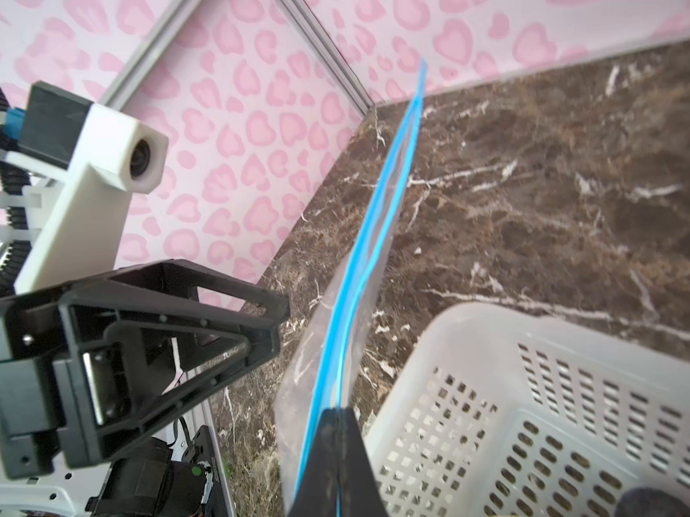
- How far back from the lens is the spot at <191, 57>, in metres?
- 0.561 metres from the camera.
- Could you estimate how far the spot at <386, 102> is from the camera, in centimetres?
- Depth: 68.8 centimetres.
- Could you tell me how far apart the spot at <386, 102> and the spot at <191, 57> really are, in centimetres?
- 42.0 centimetres
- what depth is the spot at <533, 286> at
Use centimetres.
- 28.4 centimetres or so.
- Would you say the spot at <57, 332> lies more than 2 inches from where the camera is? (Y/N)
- Y.
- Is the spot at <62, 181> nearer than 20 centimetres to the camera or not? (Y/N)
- Y.
